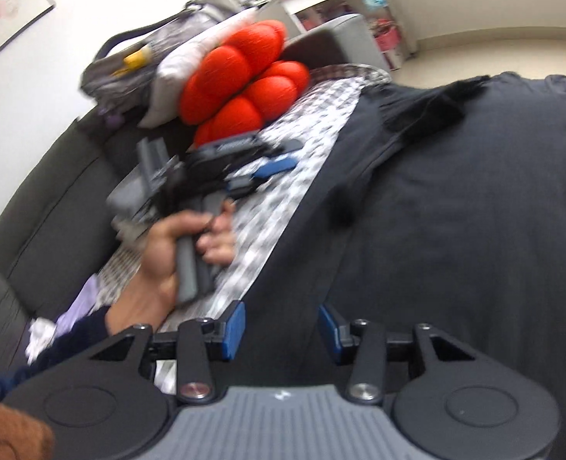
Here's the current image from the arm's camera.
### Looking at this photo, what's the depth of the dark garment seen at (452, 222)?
17.2 cm.

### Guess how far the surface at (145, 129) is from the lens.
83.4 cm.

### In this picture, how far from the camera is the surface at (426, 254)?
17.0 cm.

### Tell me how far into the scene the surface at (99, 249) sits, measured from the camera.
74.2 cm.

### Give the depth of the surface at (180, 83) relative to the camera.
63.2 cm.

